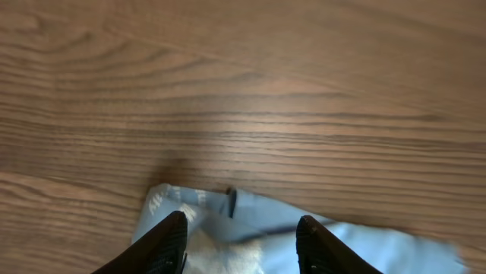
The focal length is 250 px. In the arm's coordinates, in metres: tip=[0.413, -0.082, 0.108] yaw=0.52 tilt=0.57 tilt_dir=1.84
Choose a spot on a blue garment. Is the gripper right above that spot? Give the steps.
Blue garment: at (241, 224)
Spot straight below the gripper: (220, 190)
Gap right in the picture ≈ 0.018 m
Gap up in the picture ≈ -0.027 m
Picture right, in the arm's axes = (cos(yaw), sin(yaw)) = (cos(0.52), sin(0.52)) = (0.868, 0.497)
Picture up, in the arm's axes = (-sin(yaw), cos(yaw)) = (-0.497, 0.868)
Move = gap right × picture right + gap up × picture up = 0.018 × (0.868, 0.497) + (-0.027) × (-0.497, 0.868) = (0.029, -0.014) m
Target = tip + move = (0.413, -0.082) + (0.029, -0.014) = (0.442, -0.096) m
Length of the move = √(0.029² + (-0.014)²) = 0.032 m
Lined up (within 0.02 m)? 0.032 ≥ 0.02, so no
